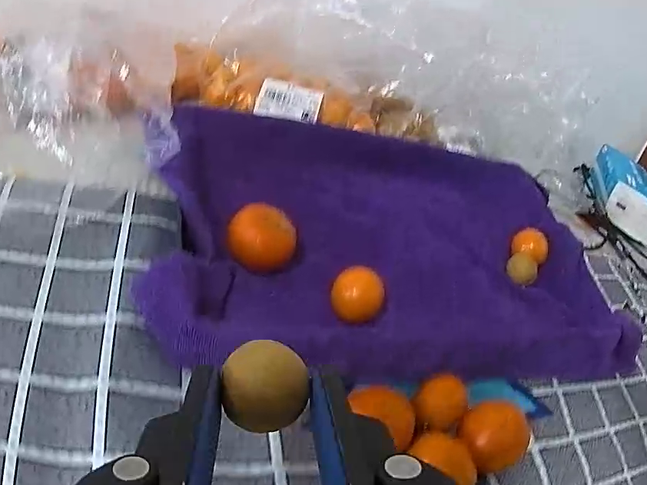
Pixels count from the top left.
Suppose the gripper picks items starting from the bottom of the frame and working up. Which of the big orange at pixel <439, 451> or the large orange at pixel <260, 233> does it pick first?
the big orange
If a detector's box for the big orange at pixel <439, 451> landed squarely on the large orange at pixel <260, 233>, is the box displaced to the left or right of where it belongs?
left
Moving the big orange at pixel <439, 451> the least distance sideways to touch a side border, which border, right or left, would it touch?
right
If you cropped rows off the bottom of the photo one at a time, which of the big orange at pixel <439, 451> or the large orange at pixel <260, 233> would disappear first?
the big orange
